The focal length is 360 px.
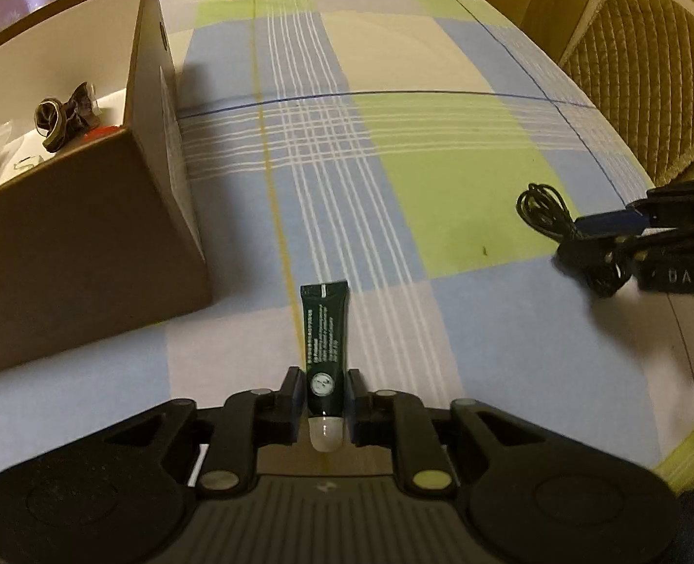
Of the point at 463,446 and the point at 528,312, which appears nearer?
the point at 463,446

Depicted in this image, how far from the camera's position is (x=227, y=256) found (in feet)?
0.64

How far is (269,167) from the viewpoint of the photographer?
22.8cm

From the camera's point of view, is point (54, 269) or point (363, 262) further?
point (363, 262)

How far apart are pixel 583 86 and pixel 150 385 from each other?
3.339ft

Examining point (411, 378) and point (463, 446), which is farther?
point (411, 378)

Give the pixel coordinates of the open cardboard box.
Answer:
(65, 212)

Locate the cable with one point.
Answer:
[540,206]

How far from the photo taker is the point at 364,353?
0.18m

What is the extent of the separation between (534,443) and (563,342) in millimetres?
158

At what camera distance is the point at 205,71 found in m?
0.28

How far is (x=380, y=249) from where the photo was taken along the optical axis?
8.20 inches

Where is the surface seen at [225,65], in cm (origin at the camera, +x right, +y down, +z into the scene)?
(-10.9, -20.1, 28.0)

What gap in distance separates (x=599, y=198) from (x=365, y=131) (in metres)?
0.21

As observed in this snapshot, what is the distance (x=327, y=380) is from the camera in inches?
6.17

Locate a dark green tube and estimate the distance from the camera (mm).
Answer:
[324, 333], 173 mm

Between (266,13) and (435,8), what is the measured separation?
0.754 ft

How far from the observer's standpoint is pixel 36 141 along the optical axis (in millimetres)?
224

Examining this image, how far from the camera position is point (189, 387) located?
163 mm

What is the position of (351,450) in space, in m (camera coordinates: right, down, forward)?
(0.003, 0.077, 0.154)
